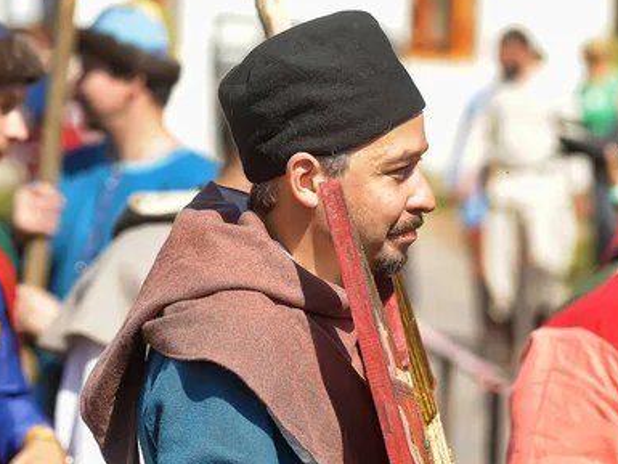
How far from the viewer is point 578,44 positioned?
41.2m

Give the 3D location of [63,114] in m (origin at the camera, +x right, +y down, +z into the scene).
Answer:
(-0.73, -0.35, 10.52)

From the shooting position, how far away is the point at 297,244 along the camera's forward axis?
5.52m

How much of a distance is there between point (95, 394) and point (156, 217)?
11.5 feet

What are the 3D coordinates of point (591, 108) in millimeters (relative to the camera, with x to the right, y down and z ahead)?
(2054, -899, 25788)

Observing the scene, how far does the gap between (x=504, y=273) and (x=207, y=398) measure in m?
20.1

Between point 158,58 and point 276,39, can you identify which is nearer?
point 276,39

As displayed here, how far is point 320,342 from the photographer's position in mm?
5376

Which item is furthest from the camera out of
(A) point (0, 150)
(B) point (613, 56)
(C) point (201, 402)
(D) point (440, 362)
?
(B) point (613, 56)

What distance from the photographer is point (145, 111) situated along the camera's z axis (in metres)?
11.5

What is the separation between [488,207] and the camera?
1014 inches

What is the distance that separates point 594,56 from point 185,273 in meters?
21.7

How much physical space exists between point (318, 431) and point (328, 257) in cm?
41

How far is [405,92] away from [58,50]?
4810 mm

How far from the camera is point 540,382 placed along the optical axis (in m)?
6.49

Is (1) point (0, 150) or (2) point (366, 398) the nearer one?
(2) point (366, 398)

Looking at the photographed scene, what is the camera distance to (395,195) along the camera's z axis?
213 inches

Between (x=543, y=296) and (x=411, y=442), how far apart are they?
758 inches

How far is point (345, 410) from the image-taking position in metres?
5.34

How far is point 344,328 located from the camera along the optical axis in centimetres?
557

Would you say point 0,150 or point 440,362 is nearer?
point 0,150

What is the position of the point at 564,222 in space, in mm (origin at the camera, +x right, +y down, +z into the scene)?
(1896, -72, 26355)

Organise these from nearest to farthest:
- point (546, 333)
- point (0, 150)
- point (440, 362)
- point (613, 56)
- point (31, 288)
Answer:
point (546, 333), point (0, 150), point (31, 288), point (440, 362), point (613, 56)
